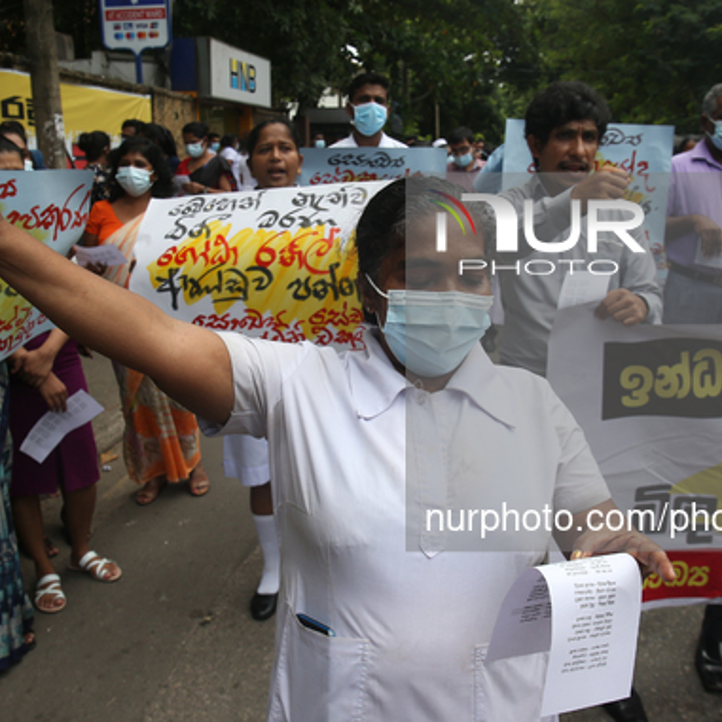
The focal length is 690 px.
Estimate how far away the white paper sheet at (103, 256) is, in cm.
262.7
